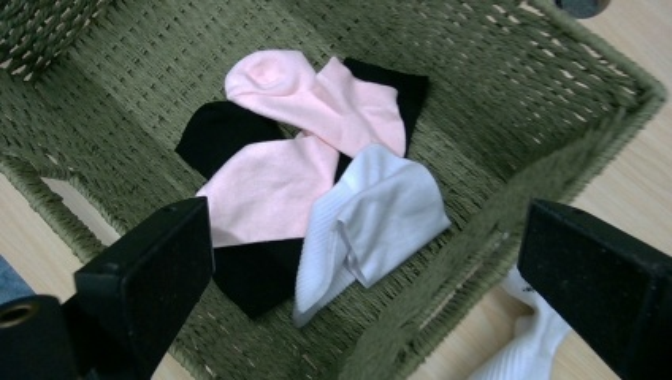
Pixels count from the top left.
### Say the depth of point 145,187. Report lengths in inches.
It's about 12 in away.

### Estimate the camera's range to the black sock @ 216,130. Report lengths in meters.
It's 0.29 m away.

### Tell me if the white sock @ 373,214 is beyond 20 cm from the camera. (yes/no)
yes

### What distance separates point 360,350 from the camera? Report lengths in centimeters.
Somewhere near 25 cm.

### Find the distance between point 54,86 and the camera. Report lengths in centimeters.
Around 32 cm.

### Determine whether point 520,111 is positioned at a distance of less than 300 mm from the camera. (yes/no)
yes

